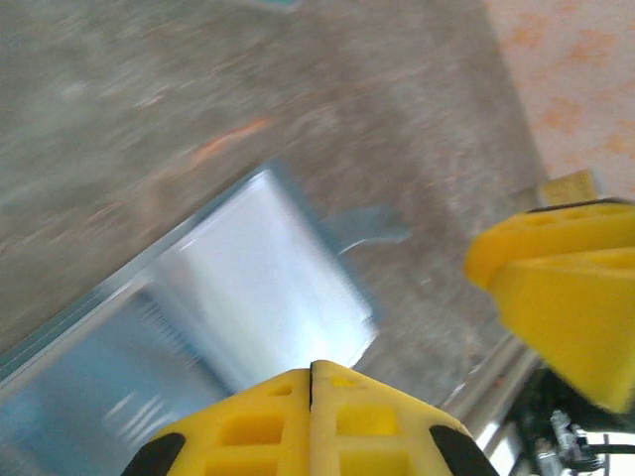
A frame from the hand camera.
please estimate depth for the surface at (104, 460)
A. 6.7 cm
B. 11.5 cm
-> B
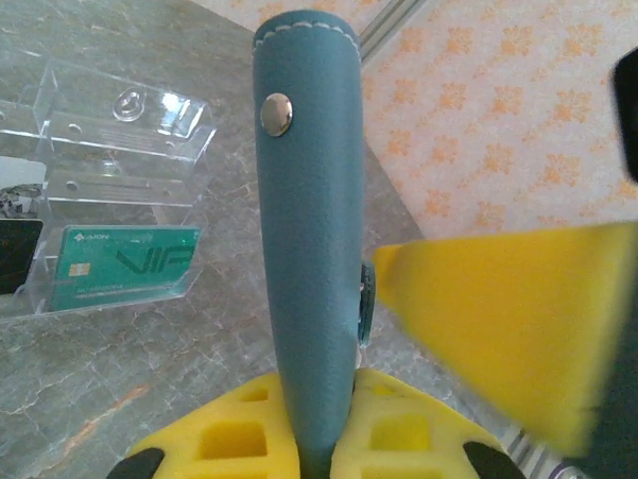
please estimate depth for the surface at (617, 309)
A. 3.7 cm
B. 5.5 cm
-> B
